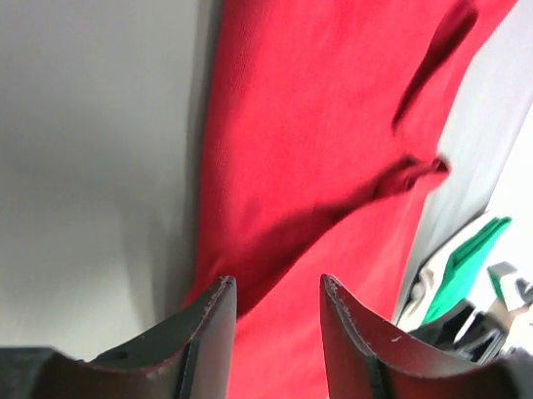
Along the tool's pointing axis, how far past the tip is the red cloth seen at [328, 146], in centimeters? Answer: 7.7 cm
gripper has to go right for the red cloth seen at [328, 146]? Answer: yes
